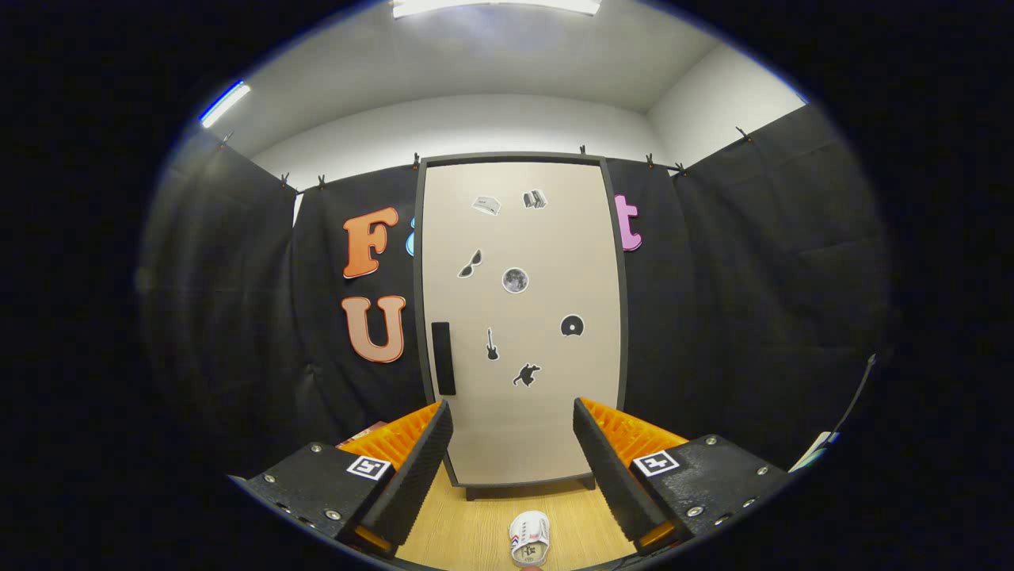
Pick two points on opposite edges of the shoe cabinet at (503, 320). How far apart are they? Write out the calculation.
Real size: about 36.3 cm
Edges: (420, 318), (626, 323)
Size in pixels = sqrt((626 - 420)^2 + (323 - 318)^2) = 206 px
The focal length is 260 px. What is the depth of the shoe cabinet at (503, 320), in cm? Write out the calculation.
Depth = focal length * real size / size in pixels = 260 * 36.3 / 206 = 45.8 cm
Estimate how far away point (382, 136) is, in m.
1.120
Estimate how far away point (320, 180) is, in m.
0.930
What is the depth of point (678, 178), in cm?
98.0
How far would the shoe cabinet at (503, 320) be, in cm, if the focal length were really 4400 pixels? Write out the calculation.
Depth = focal length * real size / size in pixels = 4400 * 36.3 / 206 = 775.3 cm
